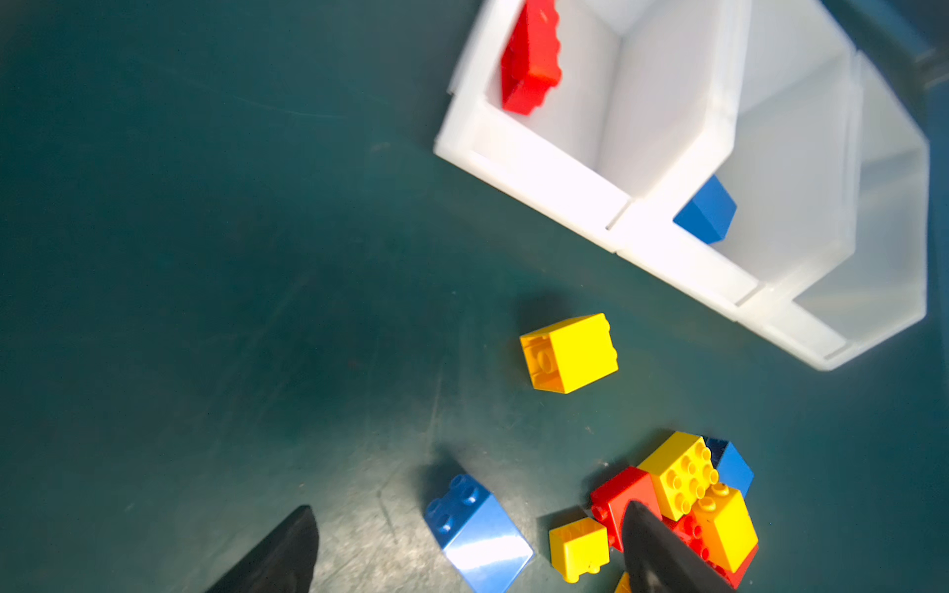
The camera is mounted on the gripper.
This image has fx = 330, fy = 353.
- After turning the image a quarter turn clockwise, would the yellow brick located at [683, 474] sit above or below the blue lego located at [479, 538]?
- Below
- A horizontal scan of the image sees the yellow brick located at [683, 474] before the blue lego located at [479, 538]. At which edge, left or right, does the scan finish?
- Left
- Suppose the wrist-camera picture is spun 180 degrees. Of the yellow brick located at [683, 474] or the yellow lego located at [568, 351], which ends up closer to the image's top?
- The yellow brick
